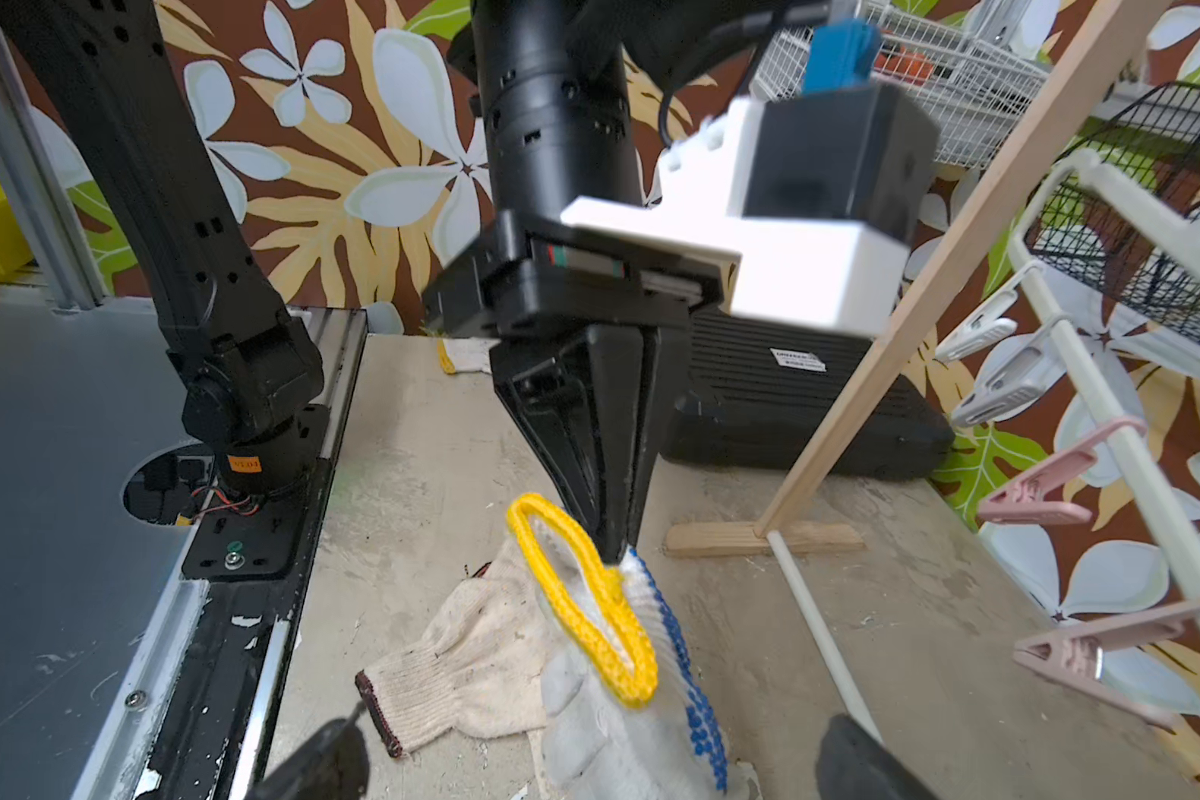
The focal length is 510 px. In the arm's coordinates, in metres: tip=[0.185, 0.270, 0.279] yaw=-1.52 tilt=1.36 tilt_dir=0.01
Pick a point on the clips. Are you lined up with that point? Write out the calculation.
Clips: pixel (1035, 498)
Spot straight below the gripper: below the picture
Offset right in the picture ≈ 0.229 m
Offset up in the picture ≈ 0.143 m
Picture right, in the arm's axes = (cos(yaw), sin(yaw)) = (cos(-1.52), sin(-1.52)) = (0.051, -0.999)
Picture up, in the arm's axes = (-sin(yaw), cos(yaw)) = (0.999, 0.051)
Move = offset right * picture right + offset up * picture up = 0.229 * (0.051, -0.999) + 0.143 * (0.999, 0.051) = (0.155, -0.221) m
Target = tip + move = (0.185, 0.270) + (0.155, -0.221) = (0.340, 0.049) m
Distance to move = sqrt(0.155^2 + (-0.221)^2) = 0.270 m
Lined up (within 0.02 m)? 0.270 >= 0.02, so no
